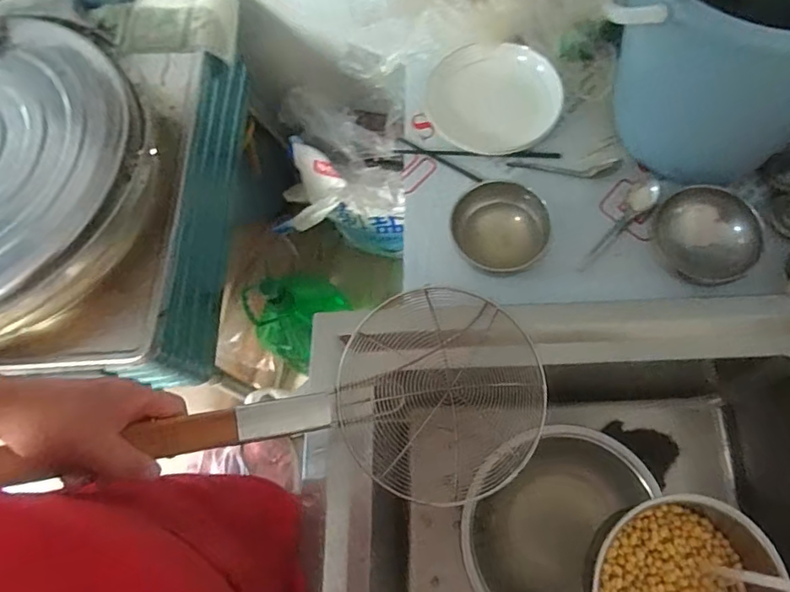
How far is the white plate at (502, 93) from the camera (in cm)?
81.1
